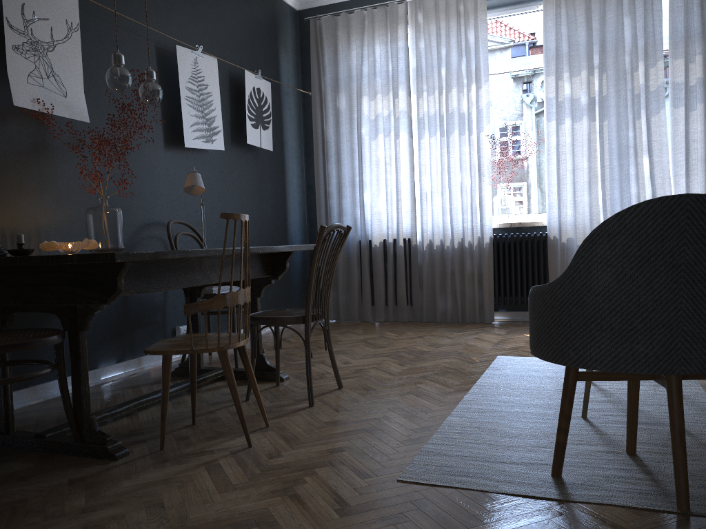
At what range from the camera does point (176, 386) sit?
2968 millimetres

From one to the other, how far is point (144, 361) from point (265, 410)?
4.49 ft

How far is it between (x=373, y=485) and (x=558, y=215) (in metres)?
3.58

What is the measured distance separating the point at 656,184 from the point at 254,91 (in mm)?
3154

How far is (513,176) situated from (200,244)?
9.30ft

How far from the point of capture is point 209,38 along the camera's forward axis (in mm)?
4477

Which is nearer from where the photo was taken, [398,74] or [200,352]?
[200,352]

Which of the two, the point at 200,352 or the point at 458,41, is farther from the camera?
the point at 458,41

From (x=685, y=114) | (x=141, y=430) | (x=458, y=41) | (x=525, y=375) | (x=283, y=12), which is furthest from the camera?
(x=283, y=12)

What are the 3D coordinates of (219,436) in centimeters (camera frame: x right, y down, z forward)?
(-51, 62, 235)

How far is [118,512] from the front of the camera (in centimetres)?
171

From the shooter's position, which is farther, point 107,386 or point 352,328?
point 352,328

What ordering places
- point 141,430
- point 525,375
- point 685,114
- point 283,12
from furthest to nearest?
point 283,12 → point 685,114 → point 525,375 → point 141,430

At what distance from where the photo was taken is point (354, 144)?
5524 millimetres

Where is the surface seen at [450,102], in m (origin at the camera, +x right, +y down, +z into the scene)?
(0.82, -1.43, 5.12)

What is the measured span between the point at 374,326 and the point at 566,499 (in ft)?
11.7

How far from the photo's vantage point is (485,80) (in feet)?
16.5

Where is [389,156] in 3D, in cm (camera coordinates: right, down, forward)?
(33, -104, 540)

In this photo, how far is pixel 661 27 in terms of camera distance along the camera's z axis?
4.54 m

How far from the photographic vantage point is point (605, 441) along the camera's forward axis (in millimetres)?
2103

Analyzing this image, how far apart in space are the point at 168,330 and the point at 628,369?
10.1 feet

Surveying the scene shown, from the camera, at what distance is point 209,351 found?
2.16m

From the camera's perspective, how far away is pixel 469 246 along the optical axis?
5.15m
